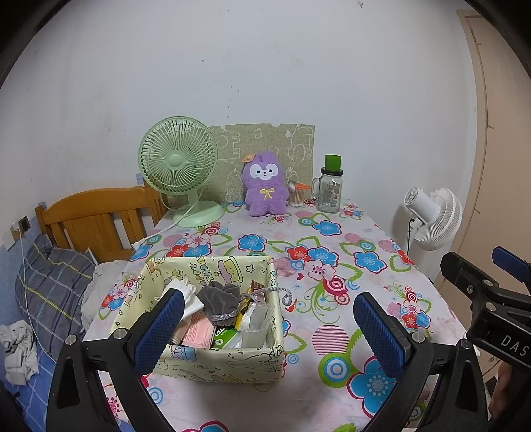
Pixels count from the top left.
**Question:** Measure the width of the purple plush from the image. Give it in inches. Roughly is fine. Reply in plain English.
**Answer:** For the purple plush, the width is 5 inches.

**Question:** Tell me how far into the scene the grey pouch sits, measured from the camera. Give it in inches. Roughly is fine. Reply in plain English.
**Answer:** The distance from the camera to the grey pouch is 9 inches.

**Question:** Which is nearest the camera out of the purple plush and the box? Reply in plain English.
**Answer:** Of the purple plush and the box, the shallower in depth is the box.

